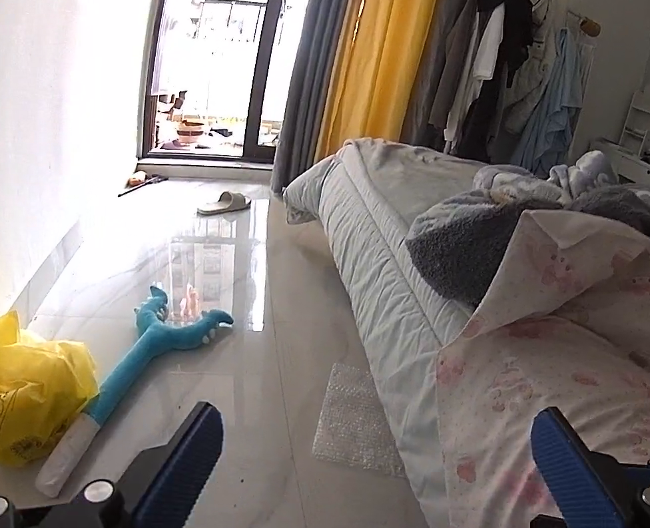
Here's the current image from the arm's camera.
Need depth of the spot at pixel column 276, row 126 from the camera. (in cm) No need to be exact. Maybe 215 cm.
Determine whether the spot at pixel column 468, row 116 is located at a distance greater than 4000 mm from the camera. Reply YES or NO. NO
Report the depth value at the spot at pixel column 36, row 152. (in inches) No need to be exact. Its depth is about 35 in.
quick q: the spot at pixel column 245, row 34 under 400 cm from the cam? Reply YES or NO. YES
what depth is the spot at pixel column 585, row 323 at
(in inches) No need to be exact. Estimated at 16 in.
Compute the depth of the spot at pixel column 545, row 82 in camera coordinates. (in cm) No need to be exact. It's about 176 cm away.
